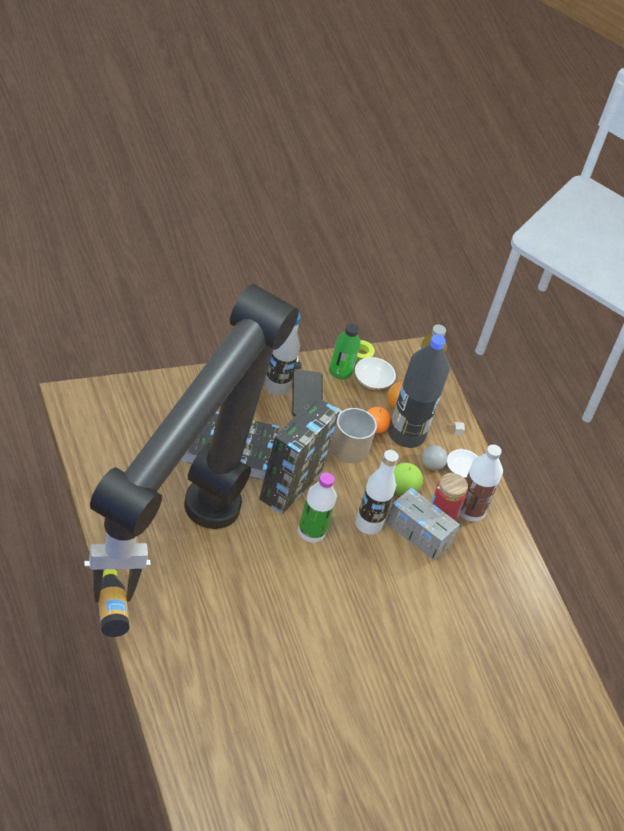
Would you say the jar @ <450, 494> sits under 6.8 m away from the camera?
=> yes
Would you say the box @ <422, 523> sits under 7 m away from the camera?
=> yes
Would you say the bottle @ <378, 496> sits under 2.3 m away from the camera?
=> no
